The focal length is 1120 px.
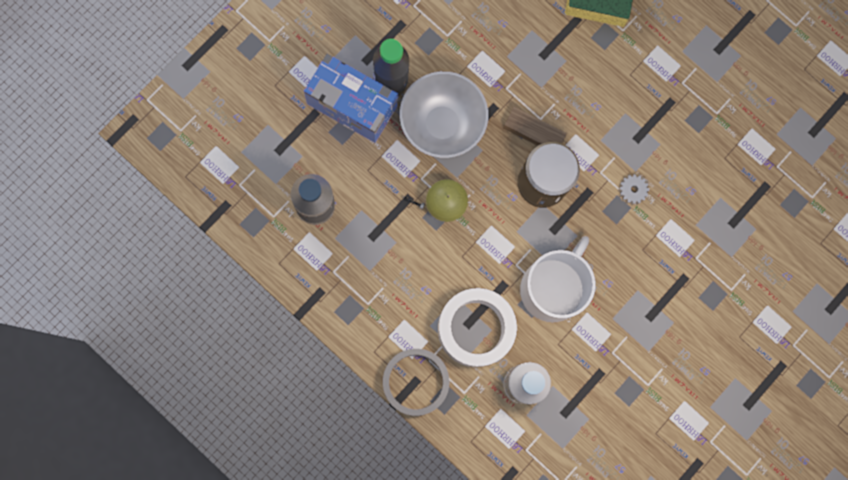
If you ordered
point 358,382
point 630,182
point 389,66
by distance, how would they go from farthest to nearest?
point 358,382
point 630,182
point 389,66

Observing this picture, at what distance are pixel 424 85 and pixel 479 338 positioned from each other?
372 mm

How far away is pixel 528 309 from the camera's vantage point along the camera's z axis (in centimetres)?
158.9

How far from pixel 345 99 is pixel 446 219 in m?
0.22

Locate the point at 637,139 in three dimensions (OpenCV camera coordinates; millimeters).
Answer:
(314, -148, 1643)

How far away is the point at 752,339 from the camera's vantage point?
1.61 meters

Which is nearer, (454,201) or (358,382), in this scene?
(454,201)

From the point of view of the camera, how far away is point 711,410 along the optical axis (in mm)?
1589

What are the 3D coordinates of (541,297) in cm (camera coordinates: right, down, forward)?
(16.8, 8.2, 160.0)

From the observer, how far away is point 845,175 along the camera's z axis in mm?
1647

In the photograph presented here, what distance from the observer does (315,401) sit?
2.46m

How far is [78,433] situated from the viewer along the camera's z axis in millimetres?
1685

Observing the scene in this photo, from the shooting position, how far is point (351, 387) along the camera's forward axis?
2.47 meters

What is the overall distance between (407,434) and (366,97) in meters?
1.09

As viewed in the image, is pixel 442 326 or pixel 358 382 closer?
pixel 442 326

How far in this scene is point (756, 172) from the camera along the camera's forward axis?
1.64m

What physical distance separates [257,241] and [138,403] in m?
0.88
